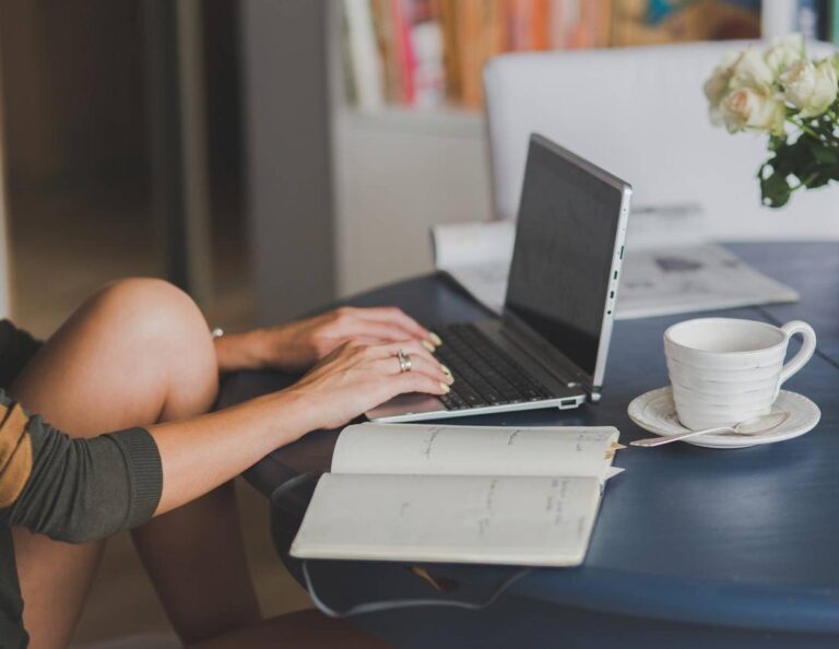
what length is the spoon
Roughly is fine. 12 centimetres
what length is the saucer at (669,423)
Roughly is fine. 14 centimetres
Which is farther from the spot the photo was taken from, the laptop at (541,301) or the spoon? the laptop
